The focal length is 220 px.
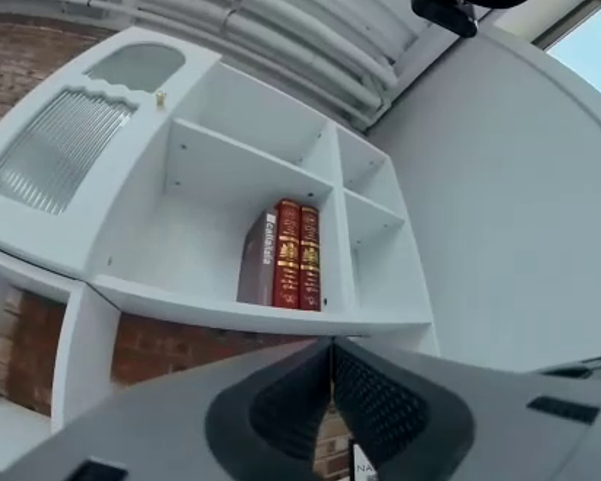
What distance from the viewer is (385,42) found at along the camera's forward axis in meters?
1.136

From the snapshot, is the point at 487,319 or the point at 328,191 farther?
the point at 487,319

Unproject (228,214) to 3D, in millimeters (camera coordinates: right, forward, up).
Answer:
(-205, 614, 71)

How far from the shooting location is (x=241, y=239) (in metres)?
0.605

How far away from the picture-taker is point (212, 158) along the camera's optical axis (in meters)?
0.453

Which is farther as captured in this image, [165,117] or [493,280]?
[493,280]

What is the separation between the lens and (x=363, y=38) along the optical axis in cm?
113.7

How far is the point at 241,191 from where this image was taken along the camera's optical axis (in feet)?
1.794

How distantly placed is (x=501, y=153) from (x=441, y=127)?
404 mm

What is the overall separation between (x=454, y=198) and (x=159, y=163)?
1.101 meters

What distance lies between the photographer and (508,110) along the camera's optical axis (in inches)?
25.51

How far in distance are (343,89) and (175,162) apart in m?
1.116

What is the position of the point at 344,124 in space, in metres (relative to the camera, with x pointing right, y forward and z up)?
(0.307, 1.438, 0.837)

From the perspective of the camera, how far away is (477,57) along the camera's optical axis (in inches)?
30.82

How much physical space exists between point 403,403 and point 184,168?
22.10 inches

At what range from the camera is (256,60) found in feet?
3.311

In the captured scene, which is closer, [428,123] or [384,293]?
[384,293]

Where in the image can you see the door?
(63, 139)
